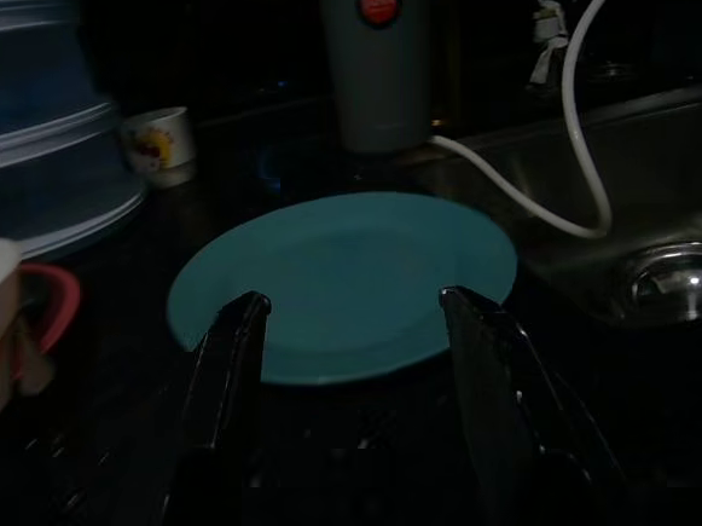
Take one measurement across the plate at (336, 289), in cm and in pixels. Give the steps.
Actual size ≈ 19.9 cm
Opposite edges: (170, 320), (515, 257)
Apparent size = sqrt((515 - 170)^2 + (320 - 257)^2) = 351 px
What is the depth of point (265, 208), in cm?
46.6
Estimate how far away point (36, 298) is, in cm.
33.8
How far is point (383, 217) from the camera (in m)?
0.38
